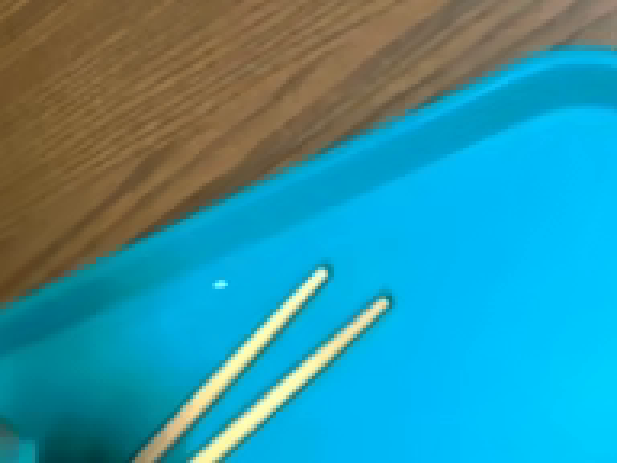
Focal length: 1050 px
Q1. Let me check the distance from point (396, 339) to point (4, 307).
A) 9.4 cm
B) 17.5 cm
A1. B) 17.5 cm

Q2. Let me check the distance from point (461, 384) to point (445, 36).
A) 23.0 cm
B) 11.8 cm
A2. B) 11.8 cm

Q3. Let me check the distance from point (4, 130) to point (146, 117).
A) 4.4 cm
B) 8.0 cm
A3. B) 8.0 cm

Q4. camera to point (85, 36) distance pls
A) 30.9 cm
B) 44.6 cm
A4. B) 44.6 cm

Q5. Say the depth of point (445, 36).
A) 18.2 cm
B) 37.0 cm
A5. B) 37.0 cm

